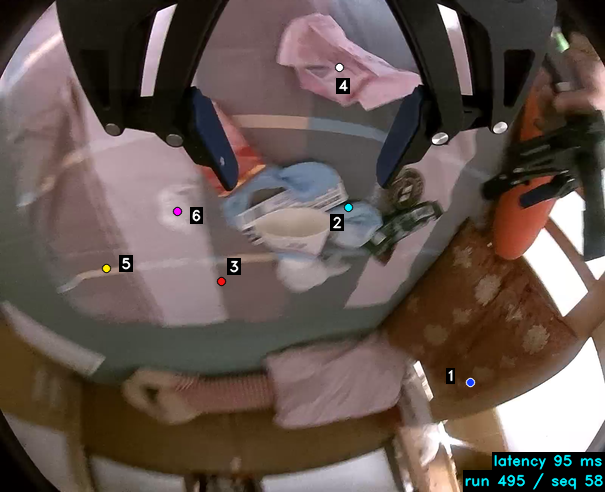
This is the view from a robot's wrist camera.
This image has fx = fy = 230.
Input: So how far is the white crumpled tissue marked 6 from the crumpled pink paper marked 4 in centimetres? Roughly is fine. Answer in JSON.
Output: {"estimate_cm": 25}
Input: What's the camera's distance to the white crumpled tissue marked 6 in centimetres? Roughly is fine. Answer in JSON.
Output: {"estimate_cm": 26}
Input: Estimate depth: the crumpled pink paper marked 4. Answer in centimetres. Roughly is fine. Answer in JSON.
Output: {"estimate_cm": 16}
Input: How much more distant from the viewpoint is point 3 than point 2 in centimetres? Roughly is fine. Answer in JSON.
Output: {"estimate_cm": 7}
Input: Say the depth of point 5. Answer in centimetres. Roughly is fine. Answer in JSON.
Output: {"estimate_cm": 29}
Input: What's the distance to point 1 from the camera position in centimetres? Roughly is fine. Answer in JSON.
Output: {"estimate_cm": 45}
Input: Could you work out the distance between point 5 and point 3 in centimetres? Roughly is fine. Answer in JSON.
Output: {"estimate_cm": 22}
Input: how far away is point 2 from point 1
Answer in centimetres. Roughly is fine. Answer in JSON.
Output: {"estimate_cm": 62}
